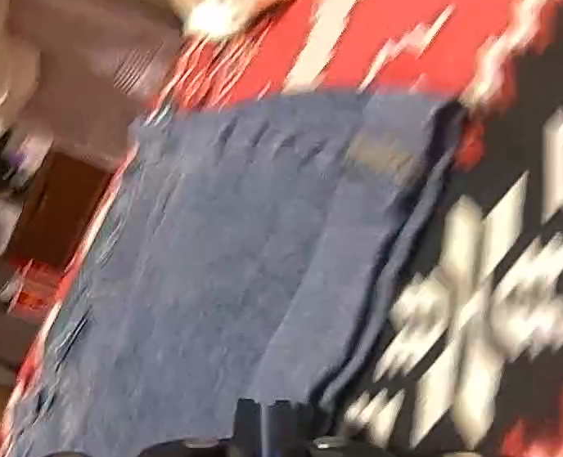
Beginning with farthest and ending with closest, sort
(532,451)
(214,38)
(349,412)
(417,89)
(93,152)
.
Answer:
1. (93,152)
2. (214,38)
3. (417,89)
4. (349,412)
5. (532,451)

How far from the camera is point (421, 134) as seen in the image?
0.491 feet

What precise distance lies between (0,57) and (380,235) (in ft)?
2.721

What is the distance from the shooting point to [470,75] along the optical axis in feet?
0.486

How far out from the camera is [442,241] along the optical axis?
136 millimetres

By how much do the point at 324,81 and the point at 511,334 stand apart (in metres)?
0.138

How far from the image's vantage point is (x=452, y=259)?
13.1 centimetres

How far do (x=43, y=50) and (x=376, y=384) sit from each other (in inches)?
34.22

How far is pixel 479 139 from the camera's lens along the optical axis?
0.138 metres

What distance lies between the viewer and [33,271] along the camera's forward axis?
1.927m

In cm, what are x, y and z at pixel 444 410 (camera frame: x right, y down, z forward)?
(3.3, 3.6, 11.5)

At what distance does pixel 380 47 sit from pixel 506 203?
0.092 m

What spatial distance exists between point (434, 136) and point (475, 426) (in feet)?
0.234

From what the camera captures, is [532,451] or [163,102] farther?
[163,102]

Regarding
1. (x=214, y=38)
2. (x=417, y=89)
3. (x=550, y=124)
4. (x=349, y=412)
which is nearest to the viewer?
(x=550, y=124)

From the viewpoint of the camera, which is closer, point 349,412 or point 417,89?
point 349,412

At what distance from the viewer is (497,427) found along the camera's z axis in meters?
0.103

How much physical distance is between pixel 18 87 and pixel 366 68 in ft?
2.570

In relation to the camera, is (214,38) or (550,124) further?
(214,38)

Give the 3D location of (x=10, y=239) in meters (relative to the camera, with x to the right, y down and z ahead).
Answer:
(-0.867, 0.026, 1.814)

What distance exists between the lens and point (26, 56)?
83.9cm

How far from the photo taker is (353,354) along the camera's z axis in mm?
145

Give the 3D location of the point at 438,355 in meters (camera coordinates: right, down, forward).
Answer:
(0.033, 0.026, 0.123)
